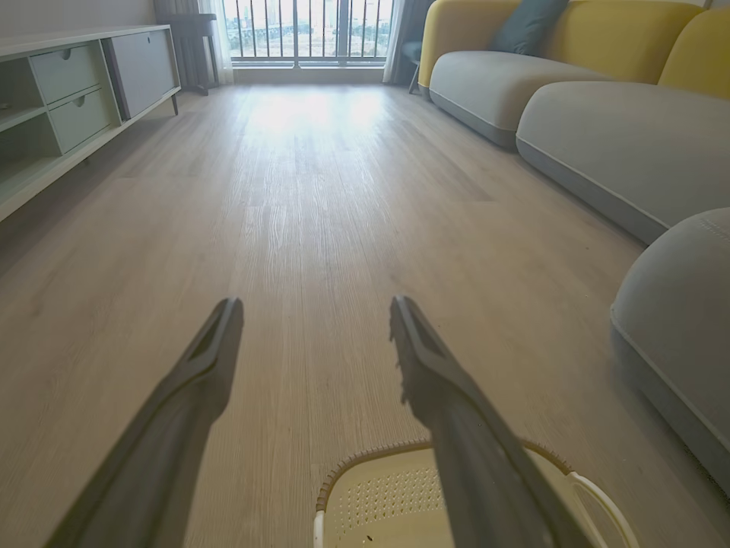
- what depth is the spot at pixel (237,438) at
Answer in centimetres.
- 60.1 cm.
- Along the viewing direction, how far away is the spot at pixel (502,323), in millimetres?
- 867 mm.
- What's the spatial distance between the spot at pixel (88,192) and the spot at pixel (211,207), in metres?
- 0.528 m.
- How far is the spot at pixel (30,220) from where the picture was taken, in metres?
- 1.132 m.
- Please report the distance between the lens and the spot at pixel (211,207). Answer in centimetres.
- 127.1 cm.
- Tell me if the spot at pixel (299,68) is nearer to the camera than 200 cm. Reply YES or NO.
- NO.
